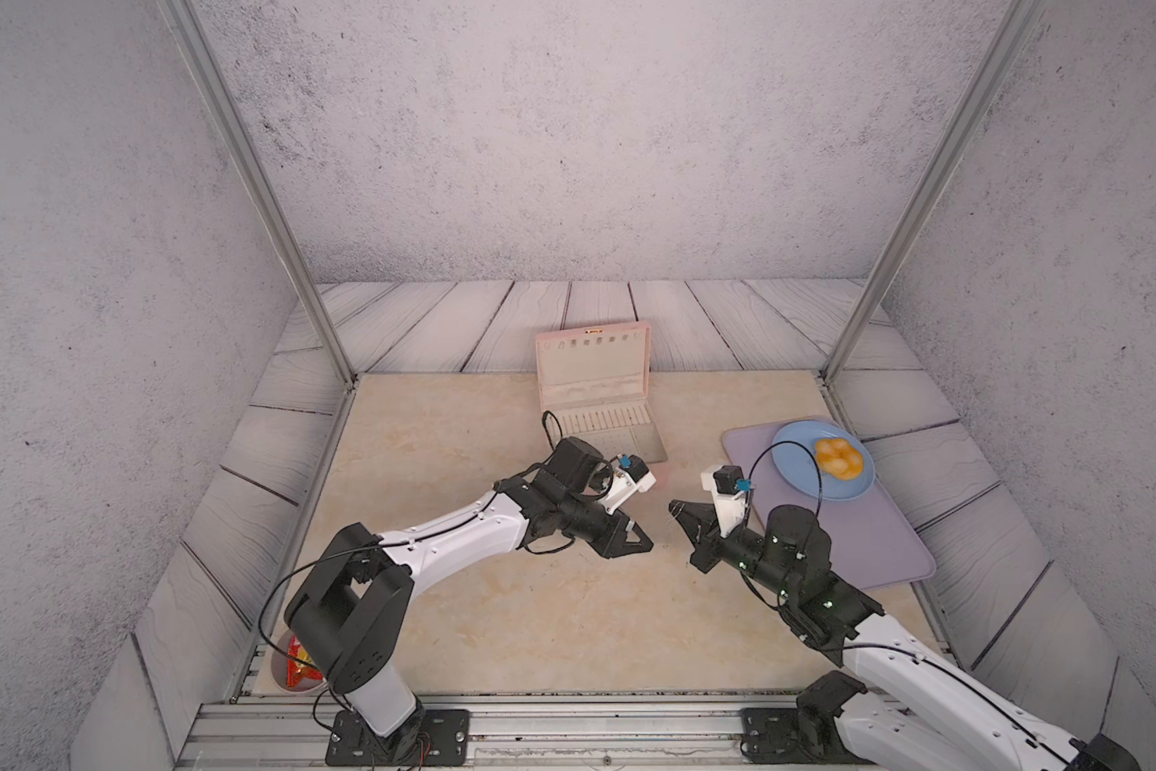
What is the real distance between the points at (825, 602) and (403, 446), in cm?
83.5
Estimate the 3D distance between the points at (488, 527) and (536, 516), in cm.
7.2
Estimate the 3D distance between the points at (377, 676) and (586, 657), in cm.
42.2
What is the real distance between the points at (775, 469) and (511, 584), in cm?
56.7
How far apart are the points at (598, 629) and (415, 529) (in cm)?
46.0
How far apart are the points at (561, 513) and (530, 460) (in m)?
0.415
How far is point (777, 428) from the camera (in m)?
1.097
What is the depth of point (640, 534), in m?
0.758
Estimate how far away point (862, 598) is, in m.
0.587
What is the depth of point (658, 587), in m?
0.900
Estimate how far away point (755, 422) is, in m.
1.148
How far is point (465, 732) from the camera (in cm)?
74.7
